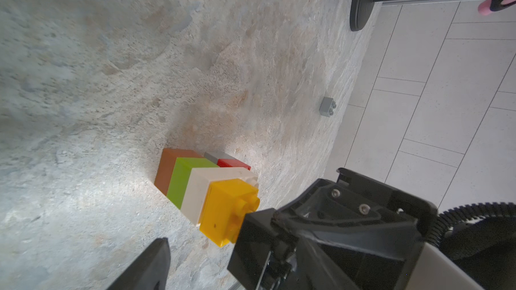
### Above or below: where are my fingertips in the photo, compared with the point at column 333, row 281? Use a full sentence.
In the photo, the fingertips are above the point at column 333, row 281.

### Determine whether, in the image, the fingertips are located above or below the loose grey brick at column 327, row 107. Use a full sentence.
The fingertips appear below the loose grey brick at column 327, row 107 in the image.

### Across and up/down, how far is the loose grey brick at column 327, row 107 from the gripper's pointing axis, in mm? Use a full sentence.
In gripper coordinates, pointing the fingers straight at the loose grey brick at column 327, row 107 calls for a shift of 200 mm right and 43 mm down.

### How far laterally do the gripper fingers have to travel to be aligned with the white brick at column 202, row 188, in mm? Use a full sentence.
The side offset from the fingertips to the white brick at column 202, row 188 works out to 20 mm left.

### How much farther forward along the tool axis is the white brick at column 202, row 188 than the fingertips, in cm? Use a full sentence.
The remaining forward travel before the fingers are even with the white brick at column 202, row 188 is 3.3 cm.

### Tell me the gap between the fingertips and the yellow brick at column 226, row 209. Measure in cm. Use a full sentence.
Right now, the yellow brick at column 226, row 209 is 2.0 cm from the gripper tips.

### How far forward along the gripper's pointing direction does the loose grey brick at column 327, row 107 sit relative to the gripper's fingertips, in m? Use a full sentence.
Ignoring sideways offset, the loose grey brick at column 327, row 107 is ahead of the fingertips along the approach axis by 0.327 m.

